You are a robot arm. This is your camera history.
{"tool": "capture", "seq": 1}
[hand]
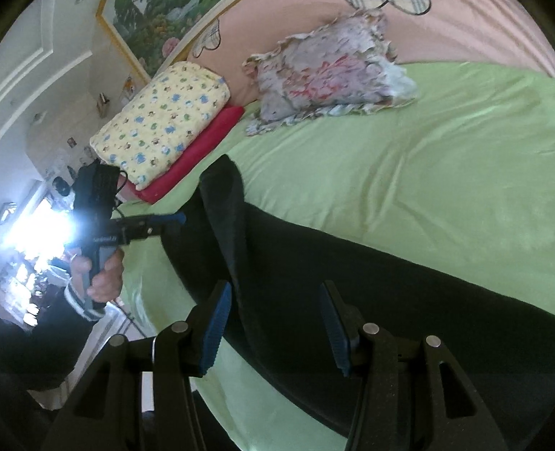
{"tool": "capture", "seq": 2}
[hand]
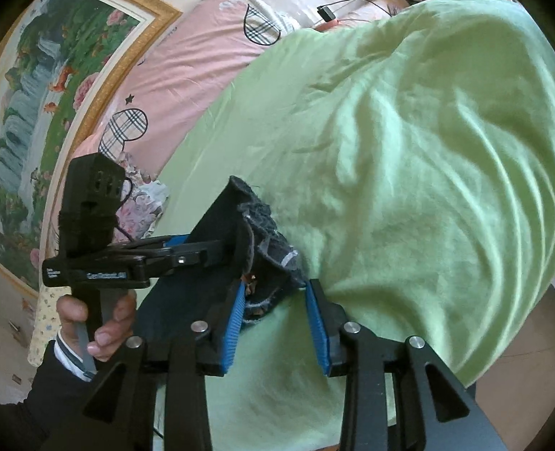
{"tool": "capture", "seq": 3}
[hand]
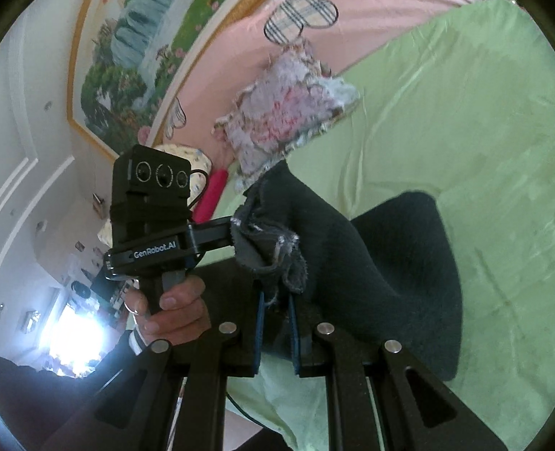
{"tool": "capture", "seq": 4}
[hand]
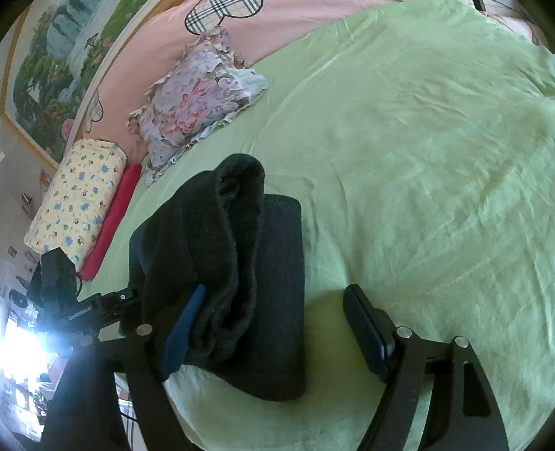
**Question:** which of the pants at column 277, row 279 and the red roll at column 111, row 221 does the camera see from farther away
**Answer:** The red roll, it's more distant.

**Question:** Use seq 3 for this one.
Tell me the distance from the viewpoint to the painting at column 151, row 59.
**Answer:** The camera is 28.5 inches from the painting at column 151, row 59.

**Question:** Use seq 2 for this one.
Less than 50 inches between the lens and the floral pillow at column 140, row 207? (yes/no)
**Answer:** yes

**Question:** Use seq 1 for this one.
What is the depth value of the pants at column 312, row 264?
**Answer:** Estimated at 8.1 inches.

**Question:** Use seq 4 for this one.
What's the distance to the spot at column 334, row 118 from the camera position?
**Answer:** About 8.4 inches from the camera.

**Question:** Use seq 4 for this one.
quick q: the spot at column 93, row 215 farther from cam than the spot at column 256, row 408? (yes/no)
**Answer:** yes

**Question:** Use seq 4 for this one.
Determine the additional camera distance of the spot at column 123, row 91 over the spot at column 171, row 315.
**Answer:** 16.1 inches farther.

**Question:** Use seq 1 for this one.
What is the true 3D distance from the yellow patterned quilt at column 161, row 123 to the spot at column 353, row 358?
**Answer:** 31.4 inches or so.

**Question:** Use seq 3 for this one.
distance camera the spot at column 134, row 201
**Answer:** 5.8 inches.

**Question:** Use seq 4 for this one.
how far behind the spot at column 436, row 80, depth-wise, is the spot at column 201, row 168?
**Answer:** It's 9.9 inches farther away.

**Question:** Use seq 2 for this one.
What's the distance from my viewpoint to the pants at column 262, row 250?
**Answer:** 4.8 inches from the camera.

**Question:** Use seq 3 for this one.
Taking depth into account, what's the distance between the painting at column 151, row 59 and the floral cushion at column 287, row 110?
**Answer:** That's roughly 34.0 inches.

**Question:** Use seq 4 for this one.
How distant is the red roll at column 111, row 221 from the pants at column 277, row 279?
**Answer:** Best guess: 29.5 inches.

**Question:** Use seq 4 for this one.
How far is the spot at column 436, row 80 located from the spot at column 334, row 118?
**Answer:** Looks like 5.1 inches.

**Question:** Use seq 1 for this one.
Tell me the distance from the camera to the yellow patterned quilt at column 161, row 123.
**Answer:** Close to 24.4 inches.

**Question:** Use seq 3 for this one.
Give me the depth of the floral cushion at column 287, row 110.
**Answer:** The depth is 19.4 inches.

